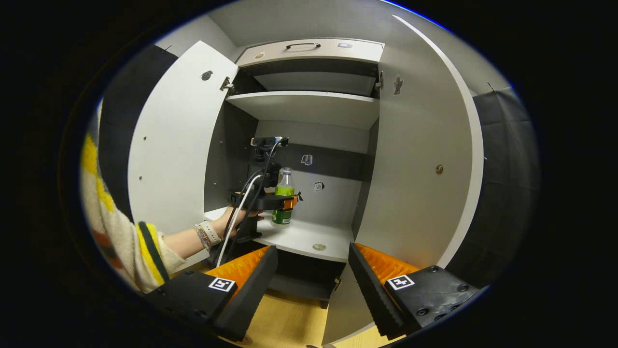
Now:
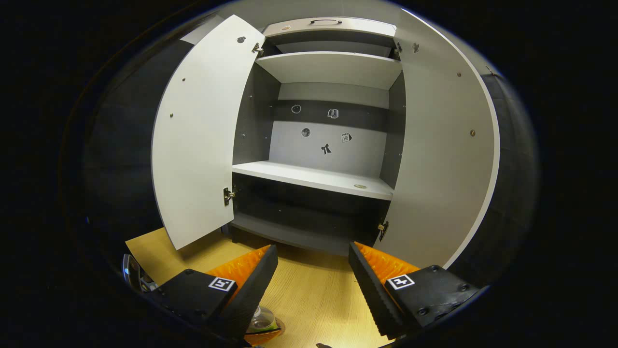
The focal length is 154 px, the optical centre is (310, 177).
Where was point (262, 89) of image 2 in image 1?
[236, 128]
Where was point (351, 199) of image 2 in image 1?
hidden
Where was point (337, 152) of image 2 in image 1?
[309, 201]
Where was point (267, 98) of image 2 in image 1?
[242, 137]
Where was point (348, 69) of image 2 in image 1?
[323, 111]
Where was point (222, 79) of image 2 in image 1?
[187, 129]
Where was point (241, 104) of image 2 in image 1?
[210, 152]
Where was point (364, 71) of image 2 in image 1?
[341, 112]
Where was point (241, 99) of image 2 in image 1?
[210, 147]
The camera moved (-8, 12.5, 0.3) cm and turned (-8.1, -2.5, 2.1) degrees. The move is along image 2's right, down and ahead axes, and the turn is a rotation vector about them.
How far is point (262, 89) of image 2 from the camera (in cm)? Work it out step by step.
Match in image 1: (236, 128)
Lens distortion: too large to triangulate
Estimated depth ≈ 46.5 cm
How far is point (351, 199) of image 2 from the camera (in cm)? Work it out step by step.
Match in image 1: hidden, so can't triangulate
Estimated depth ≈ 61.5 cm
